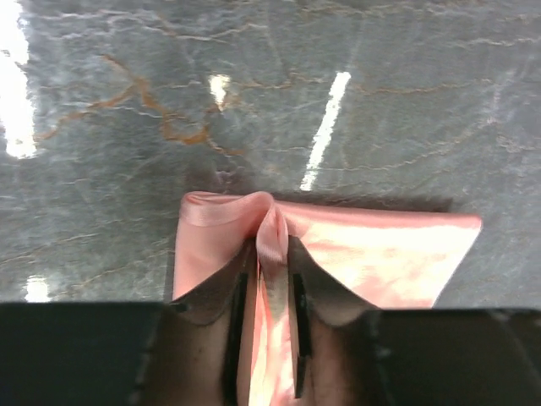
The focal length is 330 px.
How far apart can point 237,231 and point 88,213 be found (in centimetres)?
5.6

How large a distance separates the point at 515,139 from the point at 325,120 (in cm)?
12.8

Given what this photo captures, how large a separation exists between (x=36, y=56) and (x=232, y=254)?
0.094m

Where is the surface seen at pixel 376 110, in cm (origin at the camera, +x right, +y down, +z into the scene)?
(4.4, -4.1, 14.4)

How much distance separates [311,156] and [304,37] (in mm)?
47

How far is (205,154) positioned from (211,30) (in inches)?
1.67

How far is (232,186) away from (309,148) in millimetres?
36

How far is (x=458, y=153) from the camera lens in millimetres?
178

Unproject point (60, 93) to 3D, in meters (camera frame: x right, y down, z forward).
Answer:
(-0.065, -0.034, 0.099)

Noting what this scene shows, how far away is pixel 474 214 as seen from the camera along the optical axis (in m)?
0.212

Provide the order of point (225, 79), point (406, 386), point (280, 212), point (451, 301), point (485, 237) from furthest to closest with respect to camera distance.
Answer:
1. point (451, 301)
2. point (485, 237)
3. point (280, 212)
4. point (225, 79)
5. point (406, 386)

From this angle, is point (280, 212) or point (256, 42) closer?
point (256, 42)

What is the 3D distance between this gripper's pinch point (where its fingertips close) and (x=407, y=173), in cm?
8.1

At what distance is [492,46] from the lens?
0.491 ft

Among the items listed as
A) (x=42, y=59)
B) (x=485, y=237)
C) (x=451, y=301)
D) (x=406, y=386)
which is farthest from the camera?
(x=451, y=301)

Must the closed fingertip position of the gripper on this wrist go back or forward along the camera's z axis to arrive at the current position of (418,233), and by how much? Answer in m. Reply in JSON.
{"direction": "forward", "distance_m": 0.030}

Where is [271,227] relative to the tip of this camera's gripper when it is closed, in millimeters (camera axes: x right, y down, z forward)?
(0, -9, -9)

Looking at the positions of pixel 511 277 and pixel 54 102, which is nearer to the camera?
pixel 54 102

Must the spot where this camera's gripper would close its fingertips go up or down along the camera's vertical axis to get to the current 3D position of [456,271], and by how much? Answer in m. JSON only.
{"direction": "down", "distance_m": 0.030}

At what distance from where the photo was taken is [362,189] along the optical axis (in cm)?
16.5

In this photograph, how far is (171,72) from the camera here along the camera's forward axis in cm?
10.8

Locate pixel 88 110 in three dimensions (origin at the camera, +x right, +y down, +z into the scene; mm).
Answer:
(-59, -30, 104)

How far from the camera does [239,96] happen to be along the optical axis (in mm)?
120

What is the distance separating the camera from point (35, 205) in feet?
0.371

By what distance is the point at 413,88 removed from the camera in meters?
0.145

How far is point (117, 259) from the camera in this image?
0.442 ft
